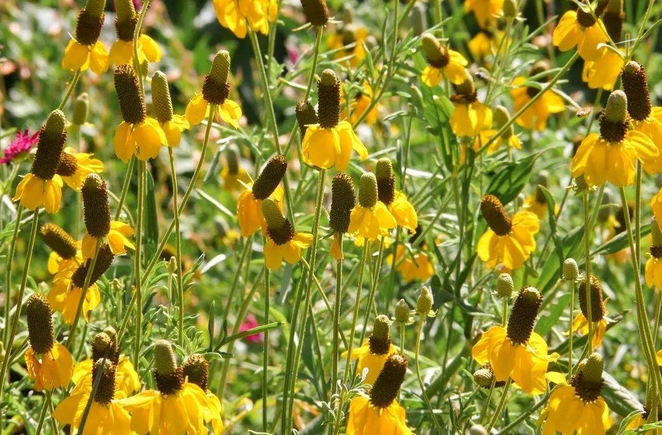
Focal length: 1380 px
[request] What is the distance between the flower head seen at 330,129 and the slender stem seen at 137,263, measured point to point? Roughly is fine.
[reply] about 11 centimeters
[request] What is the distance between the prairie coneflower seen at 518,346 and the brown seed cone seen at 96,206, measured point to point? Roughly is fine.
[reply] about 20 centimeters
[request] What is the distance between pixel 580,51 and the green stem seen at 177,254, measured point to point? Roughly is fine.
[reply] about 26 centimeters
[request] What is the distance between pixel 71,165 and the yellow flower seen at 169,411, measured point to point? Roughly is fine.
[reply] about 18 centimeters
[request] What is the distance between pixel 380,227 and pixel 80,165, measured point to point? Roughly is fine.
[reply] about 16 centimeters
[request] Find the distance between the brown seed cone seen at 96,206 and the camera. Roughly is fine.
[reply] about 63 centimeters
